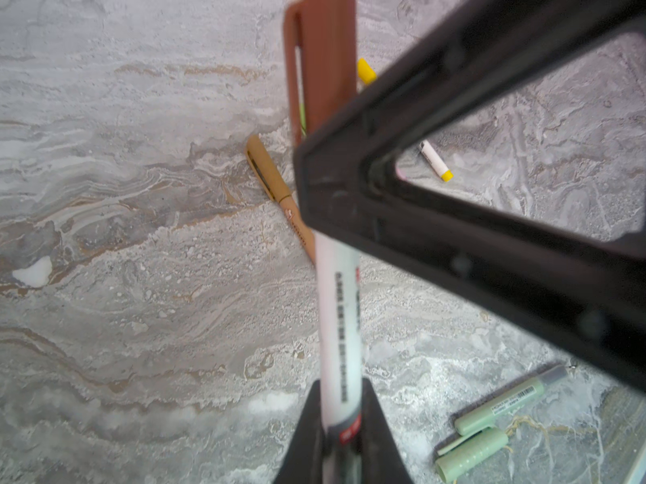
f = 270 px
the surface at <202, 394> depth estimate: 19.2cm
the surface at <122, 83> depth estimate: 24.2cm
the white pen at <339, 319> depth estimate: 6.3cm
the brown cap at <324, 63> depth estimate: 5.1cm
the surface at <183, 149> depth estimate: 23.3cm
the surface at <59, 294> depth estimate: 19.7cm
